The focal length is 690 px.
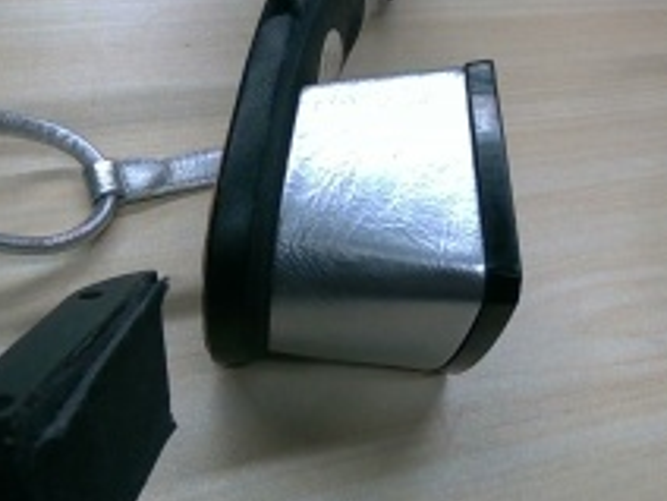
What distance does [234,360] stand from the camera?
0.438 feet

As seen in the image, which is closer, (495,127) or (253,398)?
(495,127)

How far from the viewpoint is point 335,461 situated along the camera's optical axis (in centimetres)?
14.1

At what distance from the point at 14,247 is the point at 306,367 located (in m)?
0.069

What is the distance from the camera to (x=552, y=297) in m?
0.173

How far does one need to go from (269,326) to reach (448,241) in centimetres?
3.6

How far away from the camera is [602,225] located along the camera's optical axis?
19.1 centimetres

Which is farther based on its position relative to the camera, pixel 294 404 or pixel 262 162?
pixel 294 404

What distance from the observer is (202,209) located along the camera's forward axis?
0.174m

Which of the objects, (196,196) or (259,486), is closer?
(259,486)

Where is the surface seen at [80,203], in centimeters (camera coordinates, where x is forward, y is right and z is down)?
(17.1, -6.2, -1.2)

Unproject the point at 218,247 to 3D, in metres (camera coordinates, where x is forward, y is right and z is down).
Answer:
(0.117, -0.019, -0.001)

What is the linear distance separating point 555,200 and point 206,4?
126mm

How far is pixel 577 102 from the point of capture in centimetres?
22.2

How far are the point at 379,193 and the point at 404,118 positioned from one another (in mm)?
16

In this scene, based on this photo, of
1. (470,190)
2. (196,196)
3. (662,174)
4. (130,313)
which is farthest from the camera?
(662,174)

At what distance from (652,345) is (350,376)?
0.260ft

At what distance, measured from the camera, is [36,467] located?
0.062 m

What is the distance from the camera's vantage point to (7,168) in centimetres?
17.3

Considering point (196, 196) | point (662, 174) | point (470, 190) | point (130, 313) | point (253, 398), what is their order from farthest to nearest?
point (662, 174) → point (196, 196) → point (253, 398) → point (470, 190) → point (130, 313)

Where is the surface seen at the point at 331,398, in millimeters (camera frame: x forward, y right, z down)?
(149, 0, 32)

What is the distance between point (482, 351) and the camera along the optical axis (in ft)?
0.416

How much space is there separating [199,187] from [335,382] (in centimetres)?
6.3
